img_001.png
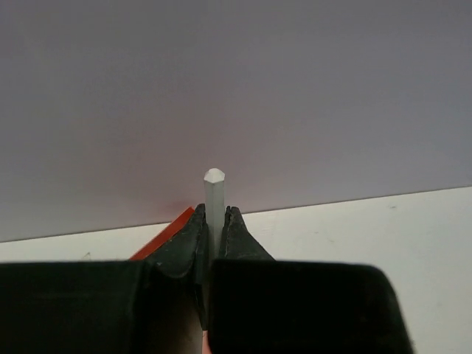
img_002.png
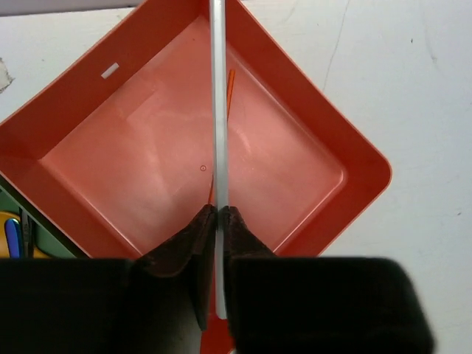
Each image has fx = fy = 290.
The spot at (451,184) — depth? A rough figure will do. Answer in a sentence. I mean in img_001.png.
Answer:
The camera is 50 cm from the spot at (451,184).
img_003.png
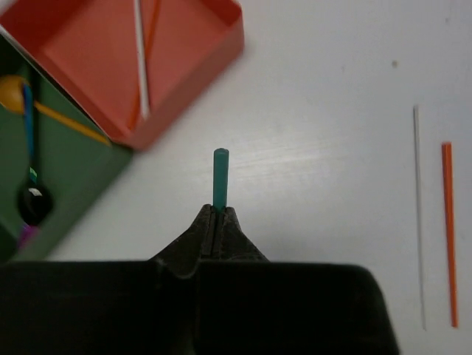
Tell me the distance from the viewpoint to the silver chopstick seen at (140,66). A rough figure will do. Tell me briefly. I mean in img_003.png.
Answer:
About 34 cm from the camera.
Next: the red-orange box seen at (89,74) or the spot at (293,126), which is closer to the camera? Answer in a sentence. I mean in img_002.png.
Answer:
It looks like the red-orange box seen at (89,74) is nearer.
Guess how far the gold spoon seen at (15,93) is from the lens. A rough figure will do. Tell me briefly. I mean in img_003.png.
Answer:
Estimated at 35 cm.
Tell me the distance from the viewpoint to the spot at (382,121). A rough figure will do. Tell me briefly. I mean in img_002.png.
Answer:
Around 26 cm.
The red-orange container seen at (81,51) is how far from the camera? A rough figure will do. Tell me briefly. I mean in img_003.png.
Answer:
Around 36 cm.
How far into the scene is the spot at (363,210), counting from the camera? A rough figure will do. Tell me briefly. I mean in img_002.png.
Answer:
Maybe 19 cm.
